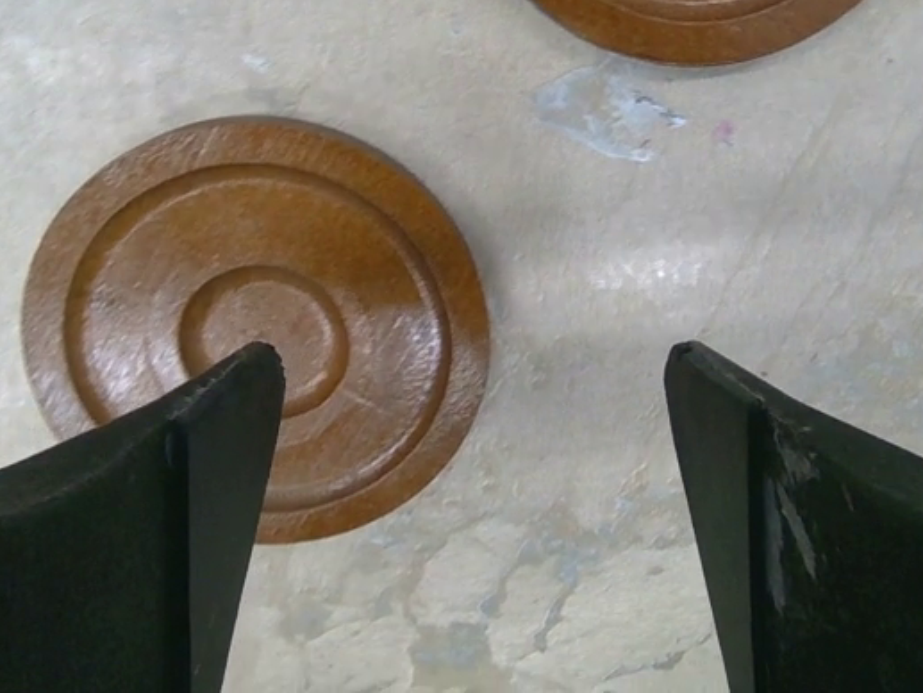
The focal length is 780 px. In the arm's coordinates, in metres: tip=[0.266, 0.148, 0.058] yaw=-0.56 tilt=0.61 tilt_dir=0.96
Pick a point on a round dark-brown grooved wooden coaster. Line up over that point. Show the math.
Round dark-brown grooved wooden coaster: pixel (249, 233)
Where the gripper would land: (469, 293)
Error right in the picture ≈ -0.051 m
Error up in the picture ≈ 0.017 m
Picture right, in the arm's axes = (cos(yaw), sin(yaw)) = (cos(-0.56), sin(-0.56)) = (0.847, -0.531)
Picture up, in the arm's axes = (-sin(yaw), cos(yaw)) = (0.531, 0.847)
Move = error right * picture right + error up * picture up = -0.051 * (0.847, -0.531) + 0.017 * (0.531, 0.847) = (-0.034, 0.041) m
New position = tip + move = (0.266, 0.148) + (-0.034, 0.041) = (0.232, 0.189) m
Length of the move = sqrt((-0.034)^2 + 0.041^2) = 0.053 m
Lined up to begin with (within 0.02 m)? 0.053 >= 0.02, so no
